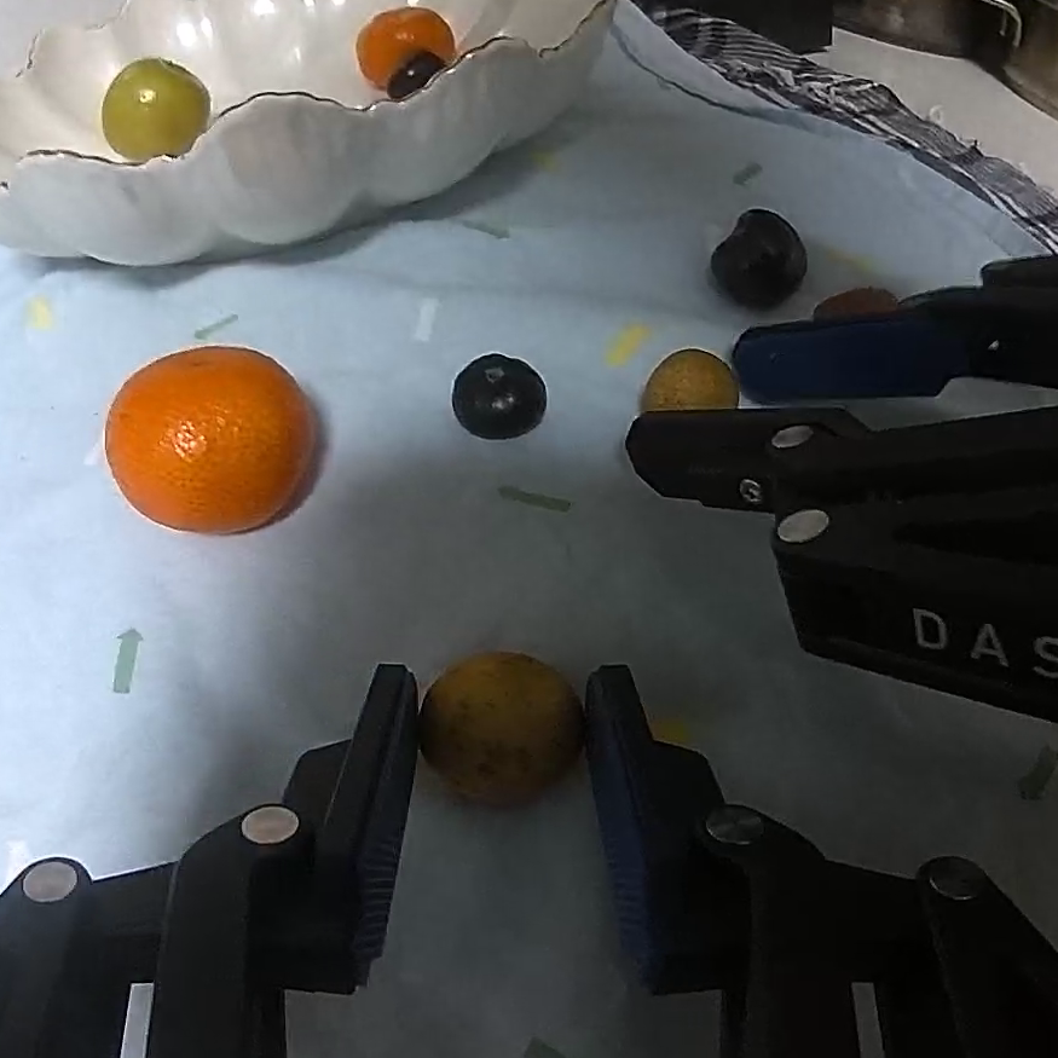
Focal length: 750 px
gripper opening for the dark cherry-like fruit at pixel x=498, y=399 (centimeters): 2.2
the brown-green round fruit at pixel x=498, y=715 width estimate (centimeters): 2.5
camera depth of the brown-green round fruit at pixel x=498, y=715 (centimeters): 11.3
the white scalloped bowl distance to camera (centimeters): 17.0
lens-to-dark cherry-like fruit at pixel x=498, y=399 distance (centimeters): 17.0
